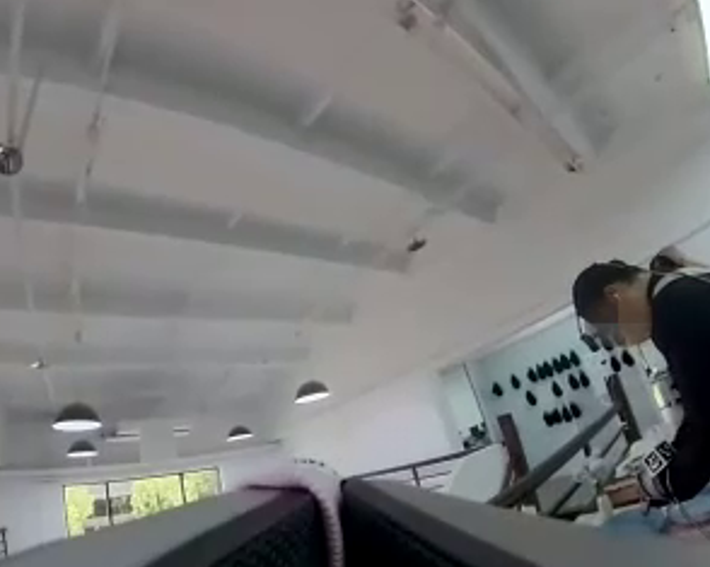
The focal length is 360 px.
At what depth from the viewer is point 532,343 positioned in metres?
5.81

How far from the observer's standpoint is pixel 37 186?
2.50 meters

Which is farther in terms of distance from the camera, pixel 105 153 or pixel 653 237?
pixel 653 237

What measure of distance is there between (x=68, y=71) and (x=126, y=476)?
24.387ft

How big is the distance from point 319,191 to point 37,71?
2.68m

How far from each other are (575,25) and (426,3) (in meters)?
1.48

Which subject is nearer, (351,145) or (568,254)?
(351,145)

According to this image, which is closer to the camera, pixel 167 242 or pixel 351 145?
pixel 351 145

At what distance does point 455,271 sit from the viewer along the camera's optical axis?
16.624ft

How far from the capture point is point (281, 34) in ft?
6.92

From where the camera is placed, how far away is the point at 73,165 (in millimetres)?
2477

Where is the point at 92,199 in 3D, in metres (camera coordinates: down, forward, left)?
(-0.813, 2.874, 2.414)

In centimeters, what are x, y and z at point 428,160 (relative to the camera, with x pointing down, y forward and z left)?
(-126.7, 363.5, -76.1)

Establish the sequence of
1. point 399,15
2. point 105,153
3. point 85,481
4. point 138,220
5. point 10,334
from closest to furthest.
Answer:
1. point 399,15
2. point 105,153
3. point 138,220
4. point 10,334
5. point 85,481

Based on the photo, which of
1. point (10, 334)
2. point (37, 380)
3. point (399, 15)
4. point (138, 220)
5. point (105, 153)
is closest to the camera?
point (399, 15)

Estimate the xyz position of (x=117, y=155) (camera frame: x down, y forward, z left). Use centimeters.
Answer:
(-108.6, 259.2, 195.1)

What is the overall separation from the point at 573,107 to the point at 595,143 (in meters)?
0.82

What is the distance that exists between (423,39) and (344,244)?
9.540ft

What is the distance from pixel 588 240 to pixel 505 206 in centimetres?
114.2

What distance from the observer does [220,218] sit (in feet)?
12.03

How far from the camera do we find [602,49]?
254.8 centimetres

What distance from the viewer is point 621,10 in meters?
2.21

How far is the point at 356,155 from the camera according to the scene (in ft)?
10.44
